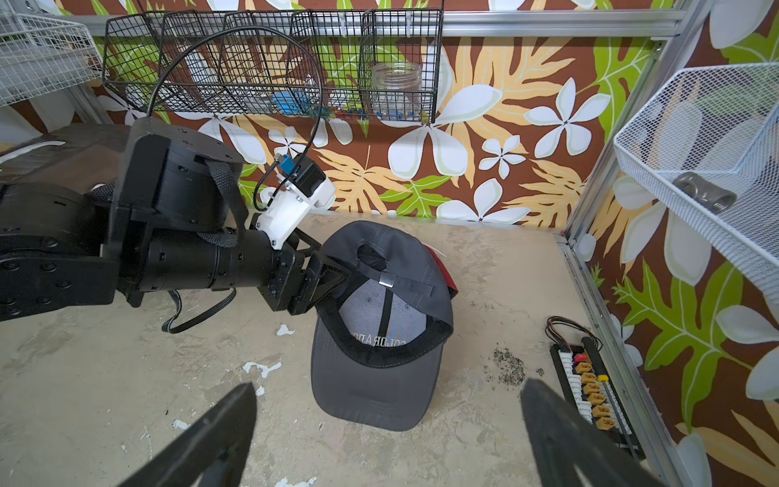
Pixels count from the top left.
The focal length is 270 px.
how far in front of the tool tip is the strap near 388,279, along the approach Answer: 272mm
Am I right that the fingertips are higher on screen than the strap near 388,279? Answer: no
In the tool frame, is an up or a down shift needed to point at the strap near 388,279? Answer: down
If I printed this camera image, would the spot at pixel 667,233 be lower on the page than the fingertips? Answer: no
